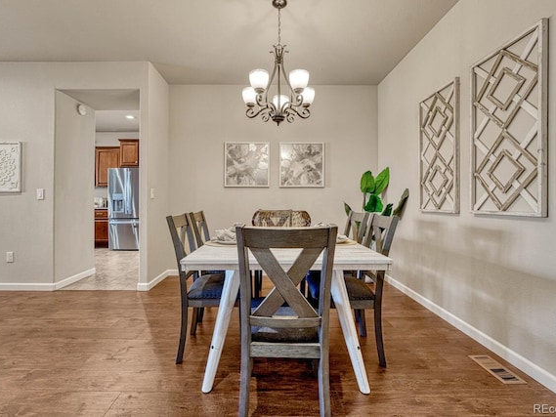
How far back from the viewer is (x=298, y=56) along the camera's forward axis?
12.2ft

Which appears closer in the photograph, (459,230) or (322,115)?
(459,230)

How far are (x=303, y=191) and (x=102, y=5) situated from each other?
2.96 m

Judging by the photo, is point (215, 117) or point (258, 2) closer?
point (258, 2)

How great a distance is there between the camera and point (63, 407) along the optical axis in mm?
1699

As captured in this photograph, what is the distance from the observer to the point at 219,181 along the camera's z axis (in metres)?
4.67

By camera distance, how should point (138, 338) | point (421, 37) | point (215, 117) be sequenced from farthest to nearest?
1. point (215, 117)
2. point (421, 37)
3. point (138, 338)

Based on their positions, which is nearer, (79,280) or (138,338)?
(138,338)

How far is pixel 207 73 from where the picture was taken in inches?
168

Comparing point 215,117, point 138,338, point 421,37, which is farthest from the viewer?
point 215,117

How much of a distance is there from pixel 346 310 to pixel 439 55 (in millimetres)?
2479

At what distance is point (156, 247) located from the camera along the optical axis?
4260 mm

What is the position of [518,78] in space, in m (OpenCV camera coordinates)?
(1.41, -0.76, 1.96)

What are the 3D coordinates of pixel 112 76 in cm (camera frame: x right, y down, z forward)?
(-189, -151, 392)

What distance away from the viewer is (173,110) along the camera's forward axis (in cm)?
466

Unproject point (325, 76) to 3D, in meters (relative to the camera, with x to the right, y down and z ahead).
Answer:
(0.62, -1.69, 4.34)

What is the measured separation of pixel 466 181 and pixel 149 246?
3.30 m

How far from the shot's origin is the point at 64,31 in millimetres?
3224

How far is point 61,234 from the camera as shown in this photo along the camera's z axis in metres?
4.11

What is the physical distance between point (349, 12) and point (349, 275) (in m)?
2.16

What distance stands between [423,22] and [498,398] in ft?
9.62

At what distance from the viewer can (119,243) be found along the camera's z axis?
7.12 m

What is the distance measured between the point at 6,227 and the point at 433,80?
4857mm
